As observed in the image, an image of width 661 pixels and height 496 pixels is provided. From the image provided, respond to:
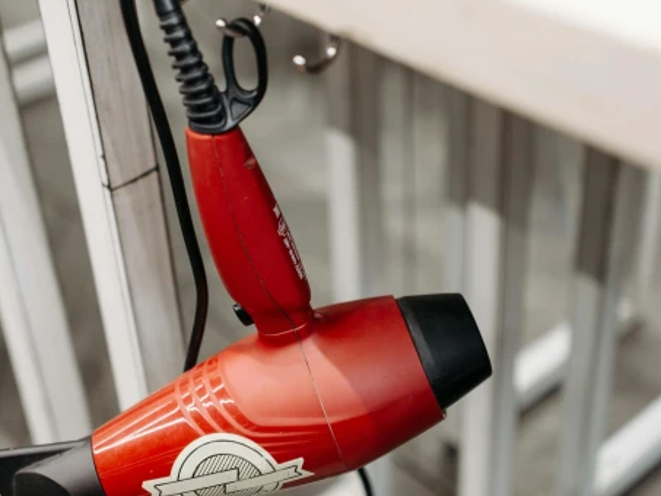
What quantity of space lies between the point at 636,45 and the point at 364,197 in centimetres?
76

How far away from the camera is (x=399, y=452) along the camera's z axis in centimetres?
133

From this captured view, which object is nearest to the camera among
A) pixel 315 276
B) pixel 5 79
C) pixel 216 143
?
pixel 216 143

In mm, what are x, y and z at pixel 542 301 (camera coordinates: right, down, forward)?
(339, 85, 1540)

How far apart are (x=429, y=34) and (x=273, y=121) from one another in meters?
1.63

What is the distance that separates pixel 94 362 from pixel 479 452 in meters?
0.68

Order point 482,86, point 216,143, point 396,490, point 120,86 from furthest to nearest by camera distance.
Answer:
point 396,490
point 120,86
point 216,143
point 482,86

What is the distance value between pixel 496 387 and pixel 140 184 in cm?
48

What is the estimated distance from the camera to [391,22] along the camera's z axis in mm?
342

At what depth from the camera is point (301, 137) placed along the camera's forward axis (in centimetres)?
190

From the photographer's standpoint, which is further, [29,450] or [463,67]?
[29,450]

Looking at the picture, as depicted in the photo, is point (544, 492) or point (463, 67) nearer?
point (463, 67)

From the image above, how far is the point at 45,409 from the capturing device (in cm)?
81

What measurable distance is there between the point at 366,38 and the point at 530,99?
0.07 meters

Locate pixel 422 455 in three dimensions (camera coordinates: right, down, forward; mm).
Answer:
(126, 284, 1321)

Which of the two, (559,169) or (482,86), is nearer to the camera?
(482,86)

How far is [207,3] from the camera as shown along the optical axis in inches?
45.6

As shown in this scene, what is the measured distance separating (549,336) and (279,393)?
0.99 m

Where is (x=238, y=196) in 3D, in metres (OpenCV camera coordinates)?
(-0.05, -0.03, 0.49)

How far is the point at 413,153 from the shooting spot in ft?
5.90

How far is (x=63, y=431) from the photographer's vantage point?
0.82 meters

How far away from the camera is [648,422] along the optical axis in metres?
1.31

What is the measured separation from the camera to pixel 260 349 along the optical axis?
520 millimetres
